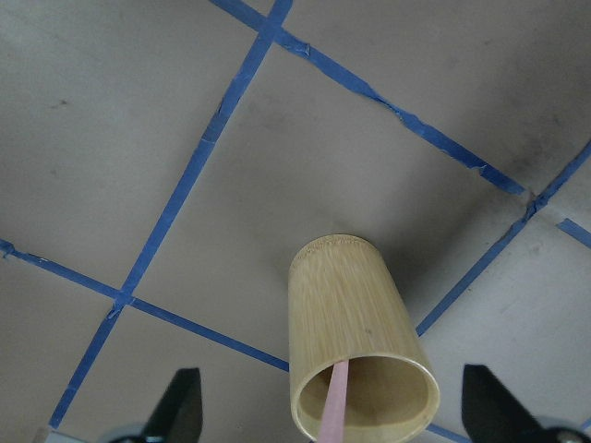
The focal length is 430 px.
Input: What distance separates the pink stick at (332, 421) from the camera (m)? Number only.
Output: 0.190
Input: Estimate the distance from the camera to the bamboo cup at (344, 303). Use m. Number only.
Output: 0.259
